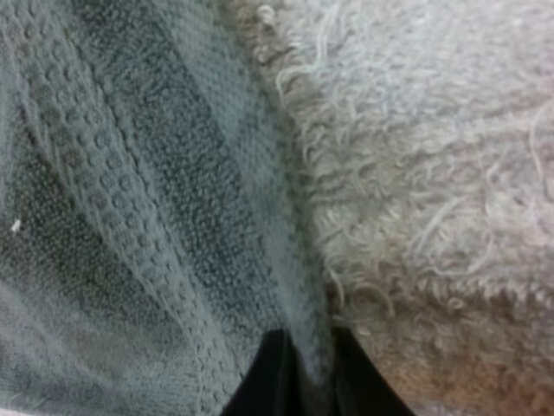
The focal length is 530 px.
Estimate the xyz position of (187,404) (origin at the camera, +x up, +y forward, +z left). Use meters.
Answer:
(-0.053, 0.150, 0.027)

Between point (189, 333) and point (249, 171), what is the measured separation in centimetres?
5.4

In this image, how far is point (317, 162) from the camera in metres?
0.107

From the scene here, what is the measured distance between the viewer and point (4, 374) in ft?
0.678

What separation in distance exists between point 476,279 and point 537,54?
3.8cm

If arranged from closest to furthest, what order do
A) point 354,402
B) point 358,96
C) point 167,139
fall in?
1. point 354,402
2. point 358,96
3. point 167,139

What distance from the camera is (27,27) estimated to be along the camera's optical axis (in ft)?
0.432

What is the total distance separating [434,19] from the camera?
0.077 m

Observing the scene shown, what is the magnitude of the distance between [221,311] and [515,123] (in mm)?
82

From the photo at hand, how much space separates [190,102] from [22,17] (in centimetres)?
5.2

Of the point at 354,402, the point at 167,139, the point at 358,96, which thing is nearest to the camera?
the point at 354,402

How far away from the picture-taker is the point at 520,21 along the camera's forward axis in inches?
2.79

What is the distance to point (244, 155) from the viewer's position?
112 millimetres

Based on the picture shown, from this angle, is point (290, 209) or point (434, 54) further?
point (290, 209)

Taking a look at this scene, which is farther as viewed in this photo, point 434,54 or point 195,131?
point 195,131

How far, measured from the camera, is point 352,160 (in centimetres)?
10.2

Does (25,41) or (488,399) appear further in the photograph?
(25,41)

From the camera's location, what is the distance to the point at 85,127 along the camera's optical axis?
13.6cm

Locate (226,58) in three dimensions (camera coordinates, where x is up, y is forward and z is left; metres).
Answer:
(0.032, 0.108, 0.012)

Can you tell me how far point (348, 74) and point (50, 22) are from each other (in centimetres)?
7.7

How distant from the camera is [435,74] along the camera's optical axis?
8.1cm

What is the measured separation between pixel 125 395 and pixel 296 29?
13.0 cm

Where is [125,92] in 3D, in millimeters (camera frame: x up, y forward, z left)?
(29, 125, 37)
